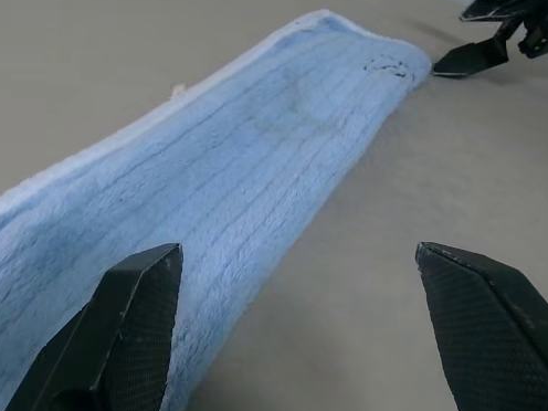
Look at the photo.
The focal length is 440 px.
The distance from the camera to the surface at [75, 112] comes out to 223 mm.
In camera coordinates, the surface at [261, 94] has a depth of 262 mm.
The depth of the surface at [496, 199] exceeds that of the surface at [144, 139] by 49 mm.
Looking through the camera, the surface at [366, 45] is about 356 mm away.
